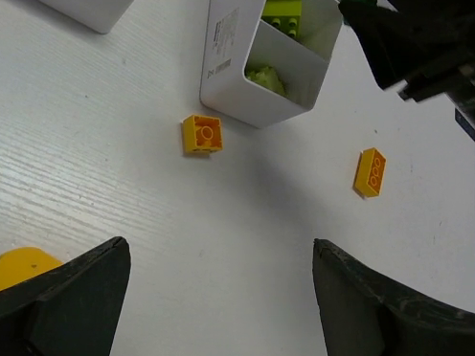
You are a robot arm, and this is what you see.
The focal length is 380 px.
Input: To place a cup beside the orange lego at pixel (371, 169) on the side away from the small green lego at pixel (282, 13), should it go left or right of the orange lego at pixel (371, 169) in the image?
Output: right
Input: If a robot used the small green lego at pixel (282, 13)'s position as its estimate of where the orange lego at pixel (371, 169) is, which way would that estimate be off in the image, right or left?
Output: left
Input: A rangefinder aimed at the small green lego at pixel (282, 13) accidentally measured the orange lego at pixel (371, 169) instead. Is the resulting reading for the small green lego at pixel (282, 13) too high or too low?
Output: too high
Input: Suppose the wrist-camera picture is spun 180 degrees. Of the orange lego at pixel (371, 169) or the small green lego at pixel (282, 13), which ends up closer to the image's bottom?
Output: the small green lego
